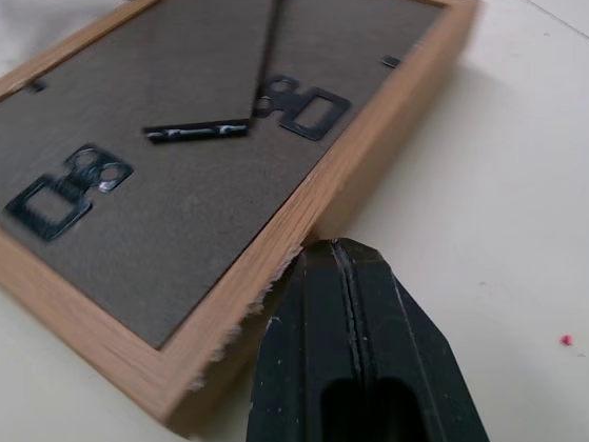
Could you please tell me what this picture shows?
A dark gripper is next to the back of a wood-toned picture frame lying on a white surface.
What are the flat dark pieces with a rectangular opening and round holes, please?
They look like metal hanging brackets for a picture frame.
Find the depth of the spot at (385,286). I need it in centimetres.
approximately 7.0 cm
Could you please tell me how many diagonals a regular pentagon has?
A regular pentagon has five diagonals.
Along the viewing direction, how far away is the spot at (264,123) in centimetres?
approximately 11.9 cm
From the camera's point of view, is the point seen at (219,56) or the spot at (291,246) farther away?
the point seen at (219,56)
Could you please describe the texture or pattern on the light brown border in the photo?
Wood grain, with a rough, chipped edge
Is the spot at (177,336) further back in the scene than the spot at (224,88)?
no
